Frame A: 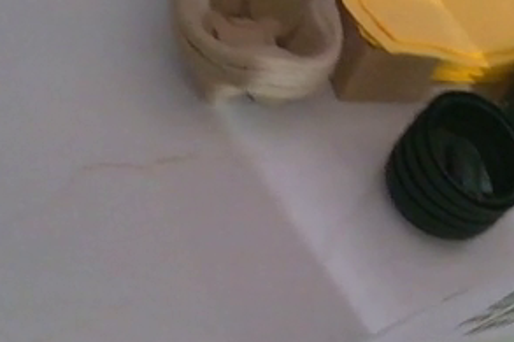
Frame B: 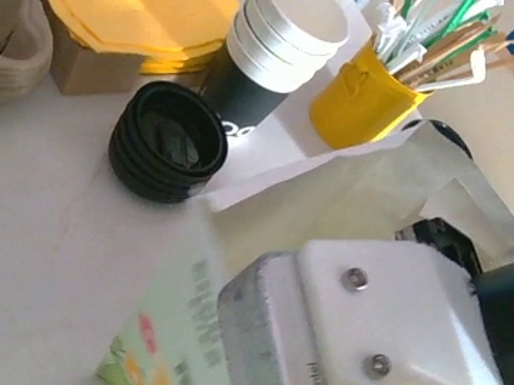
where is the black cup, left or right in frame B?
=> left
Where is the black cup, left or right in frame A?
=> right
